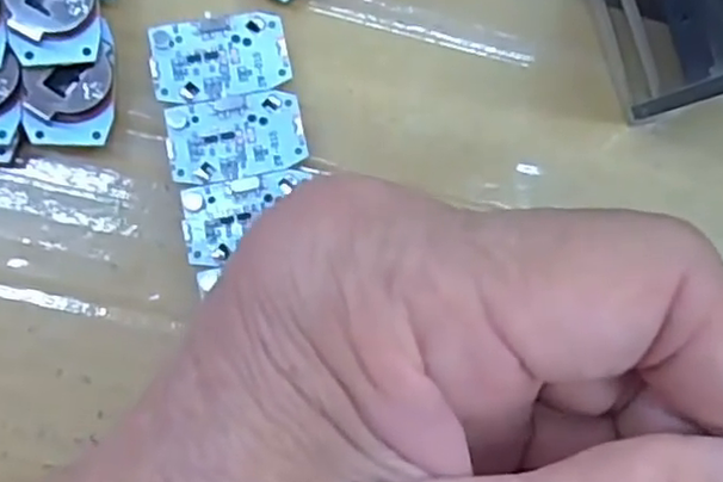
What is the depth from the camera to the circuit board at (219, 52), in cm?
16.7
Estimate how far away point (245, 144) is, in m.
0.164
